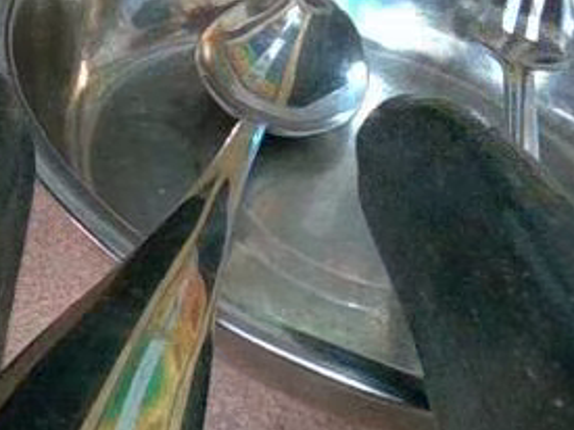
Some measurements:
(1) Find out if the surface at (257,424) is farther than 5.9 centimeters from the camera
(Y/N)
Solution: Y
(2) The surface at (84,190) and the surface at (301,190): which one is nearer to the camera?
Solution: Closer: the surface at (84,190)
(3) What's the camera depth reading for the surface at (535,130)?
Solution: About 22 centimeters.
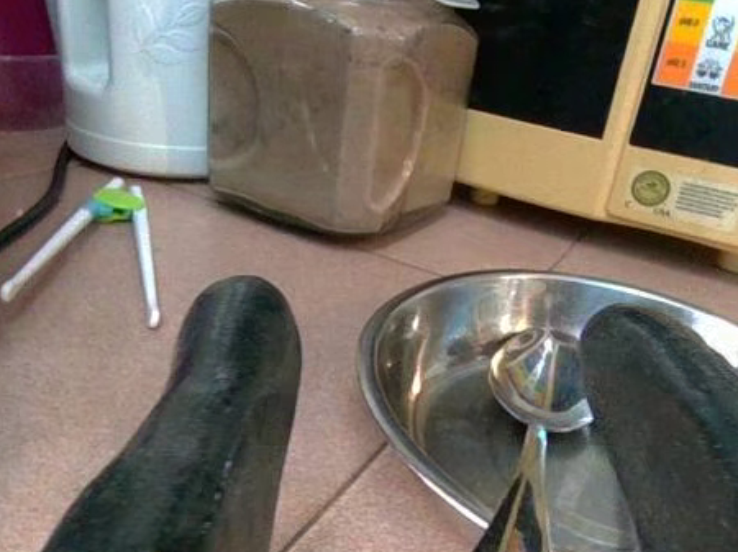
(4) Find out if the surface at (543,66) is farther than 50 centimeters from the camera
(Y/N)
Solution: N
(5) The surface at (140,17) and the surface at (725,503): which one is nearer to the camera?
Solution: Closer: the surface at (725,503)
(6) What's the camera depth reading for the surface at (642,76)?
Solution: About 34 centimeters.
